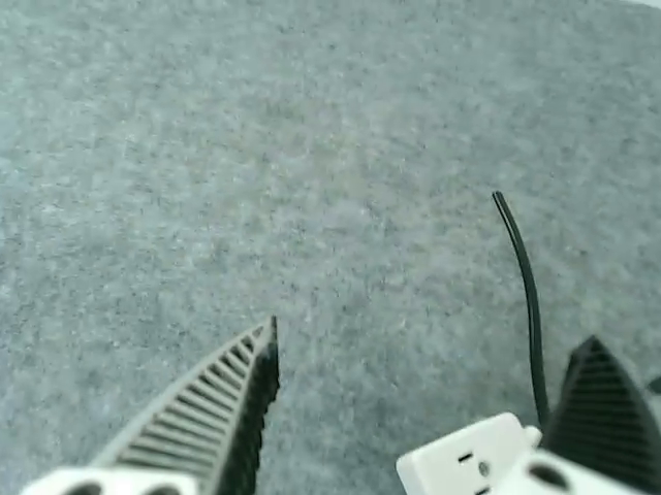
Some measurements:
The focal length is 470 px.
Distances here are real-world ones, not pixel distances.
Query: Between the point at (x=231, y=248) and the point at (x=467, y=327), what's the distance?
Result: 117 mm
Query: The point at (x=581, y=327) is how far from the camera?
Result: 209 mm
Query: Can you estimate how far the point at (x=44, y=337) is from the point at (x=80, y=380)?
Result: 28 mm
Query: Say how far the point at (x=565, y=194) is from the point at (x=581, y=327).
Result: 72 mm
